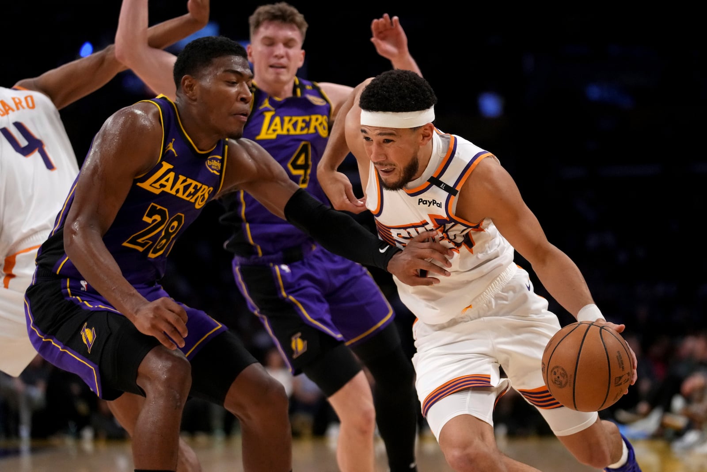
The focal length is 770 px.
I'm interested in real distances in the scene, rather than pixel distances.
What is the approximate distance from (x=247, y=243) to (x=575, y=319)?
7.26 ft

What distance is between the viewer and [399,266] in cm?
356

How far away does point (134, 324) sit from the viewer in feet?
10.3

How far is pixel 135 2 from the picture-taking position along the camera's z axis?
4617 mm

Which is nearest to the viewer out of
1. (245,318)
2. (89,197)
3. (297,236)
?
(89,197)

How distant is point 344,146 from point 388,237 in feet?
2.09

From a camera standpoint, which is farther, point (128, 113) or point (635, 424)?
point (635, 424)

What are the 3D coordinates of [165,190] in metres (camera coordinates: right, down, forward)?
(-0.86, -0.21, 3.51)

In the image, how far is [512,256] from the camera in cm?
407

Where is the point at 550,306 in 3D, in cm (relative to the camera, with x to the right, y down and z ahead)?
(316, 113, 1233)

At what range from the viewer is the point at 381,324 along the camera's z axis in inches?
193

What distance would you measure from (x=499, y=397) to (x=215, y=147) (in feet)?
6.22

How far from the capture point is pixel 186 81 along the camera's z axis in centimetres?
361

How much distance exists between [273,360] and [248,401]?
6865 mm

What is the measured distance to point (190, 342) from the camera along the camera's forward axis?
11.5 ft

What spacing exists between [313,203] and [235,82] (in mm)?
753

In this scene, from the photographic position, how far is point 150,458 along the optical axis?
2936mm

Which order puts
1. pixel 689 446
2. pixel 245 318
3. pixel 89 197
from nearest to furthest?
pixel 89 197 → pixel 689 446 → pixel 245 318

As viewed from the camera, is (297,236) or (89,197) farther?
(297,236)

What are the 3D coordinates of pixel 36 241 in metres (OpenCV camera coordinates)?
(-1.79, 0.03, 4.33)

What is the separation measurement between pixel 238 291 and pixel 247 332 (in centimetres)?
191

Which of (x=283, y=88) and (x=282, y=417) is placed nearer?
(x=282, y=417)

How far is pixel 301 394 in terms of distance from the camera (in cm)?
1039
